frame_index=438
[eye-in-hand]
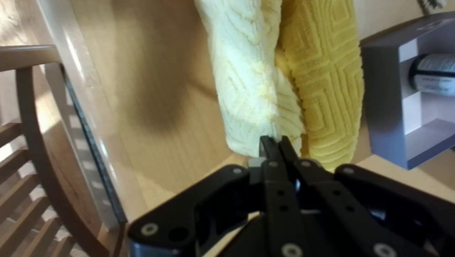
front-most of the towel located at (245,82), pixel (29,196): the towel located at (245,82)
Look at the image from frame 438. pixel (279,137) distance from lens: 0.160 metres
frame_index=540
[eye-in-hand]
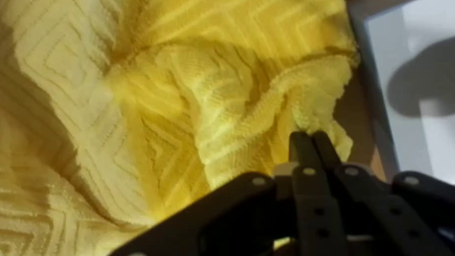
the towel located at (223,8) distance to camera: 0.195 metres
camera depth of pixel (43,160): 0.247 metres
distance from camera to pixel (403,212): 0.095 metres
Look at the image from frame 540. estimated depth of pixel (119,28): 0.211 metres
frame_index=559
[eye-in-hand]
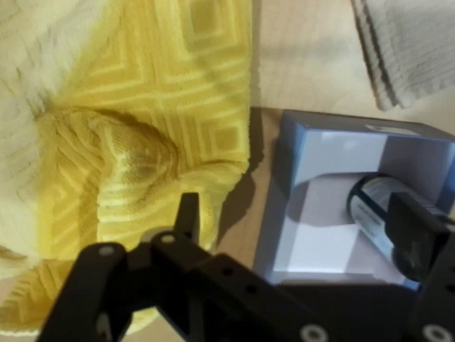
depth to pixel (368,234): 0.265 metres
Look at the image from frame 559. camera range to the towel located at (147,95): 0.232 metres
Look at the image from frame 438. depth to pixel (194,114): 0.271 metres
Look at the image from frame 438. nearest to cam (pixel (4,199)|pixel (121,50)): pixel (121,50)
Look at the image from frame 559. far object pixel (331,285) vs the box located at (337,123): the box located at (337,123)
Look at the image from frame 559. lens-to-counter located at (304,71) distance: 0.257 metres
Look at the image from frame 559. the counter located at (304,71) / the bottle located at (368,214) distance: 0.118 metres
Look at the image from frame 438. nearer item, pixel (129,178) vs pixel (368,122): pixel (129,178)
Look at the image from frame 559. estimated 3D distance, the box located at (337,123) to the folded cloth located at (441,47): 0.099 metres
